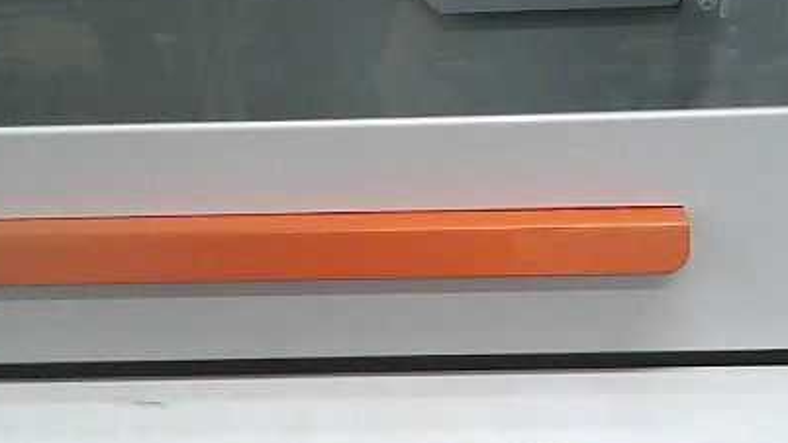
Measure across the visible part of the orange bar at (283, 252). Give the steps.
Real size: about 2.7 cm
Edges: (283, 215), (284, 280)
Apparent size = sqrt((284 - 283)^2 + (280 - 215)^2) = 65 px
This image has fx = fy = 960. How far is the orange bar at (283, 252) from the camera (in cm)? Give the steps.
Depth = focal length * real size / apparent size = 960 * 2.7 / 65 = 39.9 cm
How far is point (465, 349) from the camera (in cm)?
42.6
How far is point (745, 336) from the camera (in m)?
0.42
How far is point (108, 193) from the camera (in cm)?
40.2
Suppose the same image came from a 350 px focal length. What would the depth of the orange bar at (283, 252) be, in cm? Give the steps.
Depth = focal length * real size / apparent size = 350 * 2.7 / 65 = 14.5 cm
